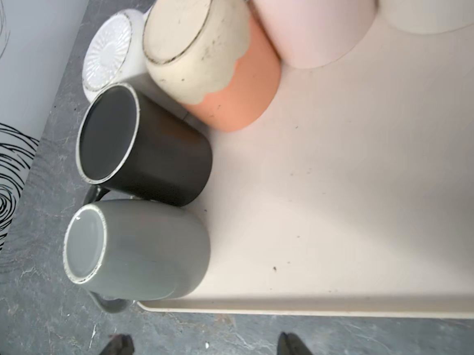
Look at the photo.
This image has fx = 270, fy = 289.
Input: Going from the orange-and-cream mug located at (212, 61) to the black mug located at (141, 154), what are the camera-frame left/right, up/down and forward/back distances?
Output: 0.052 metres to the left, 0.058 metres down and 0.014 metres forward.
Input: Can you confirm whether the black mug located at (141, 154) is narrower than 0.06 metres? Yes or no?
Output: No.
